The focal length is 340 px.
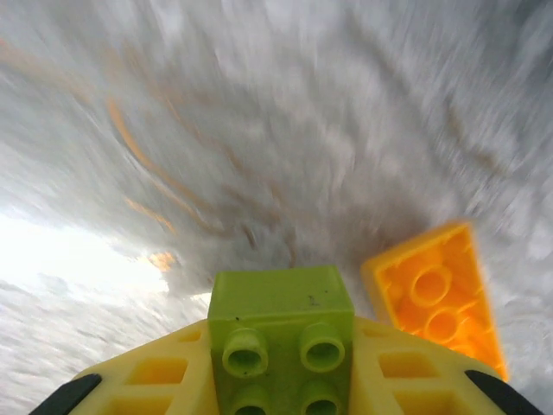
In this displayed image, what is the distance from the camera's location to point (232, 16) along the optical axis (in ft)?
0.309

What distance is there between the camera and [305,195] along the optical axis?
4.36 inches

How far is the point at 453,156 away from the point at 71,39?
0.400 feet

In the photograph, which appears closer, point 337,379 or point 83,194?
point 337,379

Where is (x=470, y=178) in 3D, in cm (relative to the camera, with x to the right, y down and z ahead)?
(6.9, -1.0, 11.9)

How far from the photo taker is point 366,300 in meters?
0.125

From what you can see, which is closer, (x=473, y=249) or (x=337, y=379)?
(x=337, y=379)

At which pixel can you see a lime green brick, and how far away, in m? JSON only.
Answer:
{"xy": [281, 333], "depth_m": 0.075}

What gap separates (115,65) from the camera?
93mm

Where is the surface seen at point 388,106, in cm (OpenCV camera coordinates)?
(3.5, -3.2, 10.8)

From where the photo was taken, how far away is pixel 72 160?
0.318ft

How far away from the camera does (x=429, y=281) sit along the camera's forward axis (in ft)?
0.337

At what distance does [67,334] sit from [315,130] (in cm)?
10.5

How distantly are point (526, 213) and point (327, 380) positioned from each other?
0.342 feet

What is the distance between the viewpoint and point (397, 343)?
73 mm

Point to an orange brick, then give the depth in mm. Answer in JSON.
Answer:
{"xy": [436, 290], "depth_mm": 103}

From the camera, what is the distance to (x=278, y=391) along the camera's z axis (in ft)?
0.262

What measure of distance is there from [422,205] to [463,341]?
4.7 centimetres
